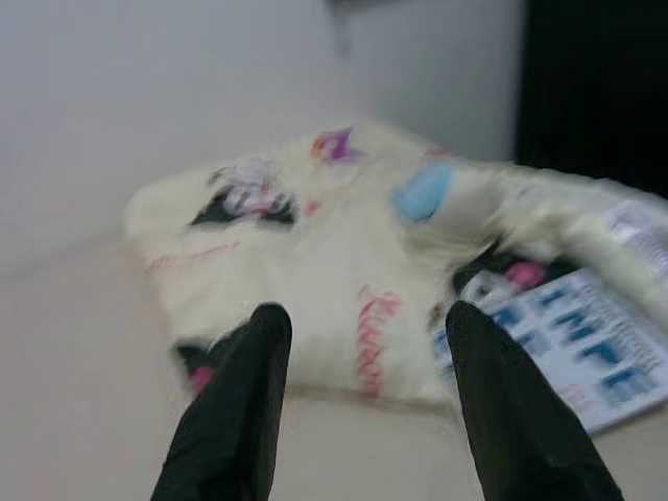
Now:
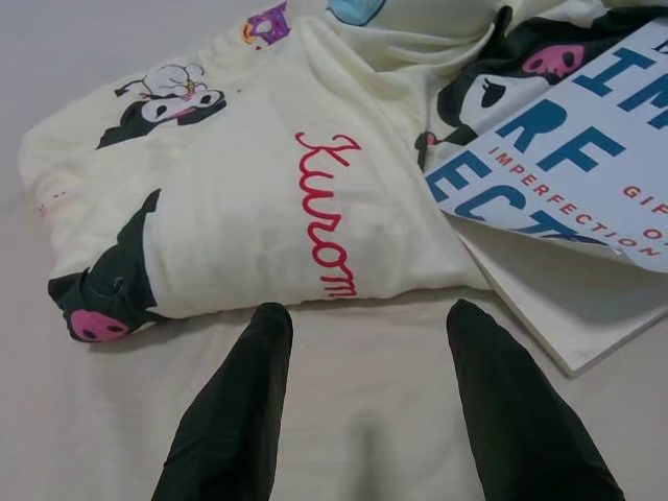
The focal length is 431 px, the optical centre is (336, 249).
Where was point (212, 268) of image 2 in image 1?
[297, 361]
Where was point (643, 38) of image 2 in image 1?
[576, 277]
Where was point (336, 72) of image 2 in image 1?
[392, 245]
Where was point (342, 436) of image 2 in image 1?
[360, 483]
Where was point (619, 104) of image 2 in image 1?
[555, 318]
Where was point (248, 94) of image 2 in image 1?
[333, 243]
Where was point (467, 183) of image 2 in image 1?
hidden
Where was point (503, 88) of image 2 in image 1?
[492, 285]
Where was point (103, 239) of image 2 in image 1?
[215, 316]
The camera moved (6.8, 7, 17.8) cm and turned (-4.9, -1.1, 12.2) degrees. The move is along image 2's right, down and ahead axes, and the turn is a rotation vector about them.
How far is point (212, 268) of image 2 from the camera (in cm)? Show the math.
In image 1: (297, 361)
Lens distortion: small
With the camera's turn undone = (297, 361) rotated by (4.9, 1.1, -12.2) degrees = (326, 327)
Shift in x = 326 − 212 = 114 px
Pixels from centre = 326 − 336 = -10 px
Depth = (focal length × move right − pixels from centre × move ahead) / shift = (431 × 6.8 − (-10) × 17.8) / 114 = (2930.8 − (-178)) / 114 = 3108.8 / 114 = 27.3 cm
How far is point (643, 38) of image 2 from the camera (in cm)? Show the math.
In image 1: (576, 277)
Lens distortion: small
With the camera's turn undone = (576, 277) rotated by (4.9, 1.1, -12.2) degrees = (584, 188)
Shift in y = 188 − 38 = 150 px
Pixels from centre = 188 − 249 = -61 px
Depth = (focal length × move down − pixels from centre × move ahead) / shift = (431 × 7 − (-61) × 17.8) / 150 = (3017 − (-1085.8)) / 150 = 4102.8 / 150 = 27.4 cm
